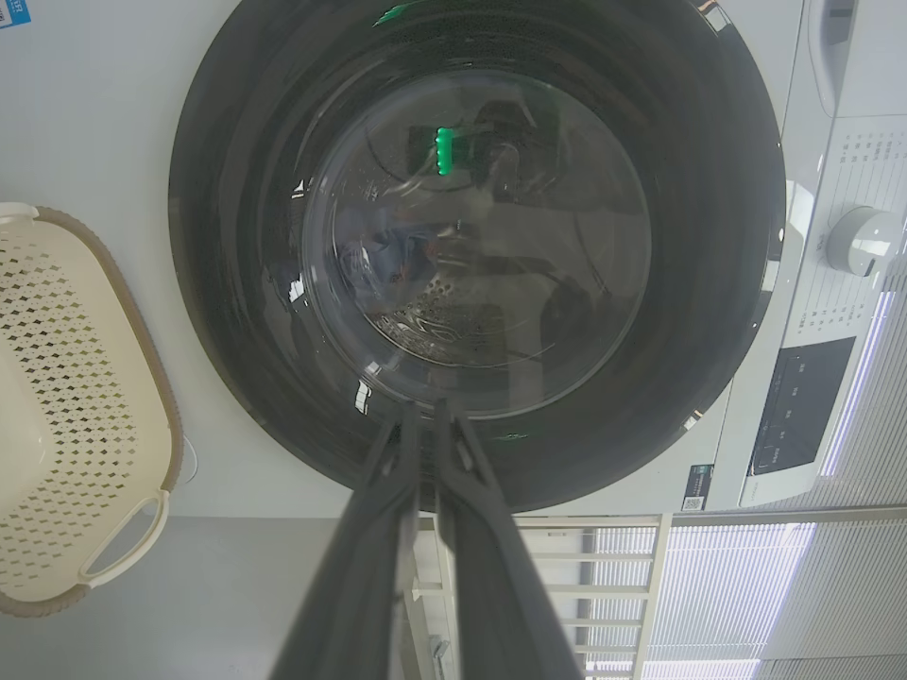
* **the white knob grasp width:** 54 mm
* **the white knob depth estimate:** 406 mm
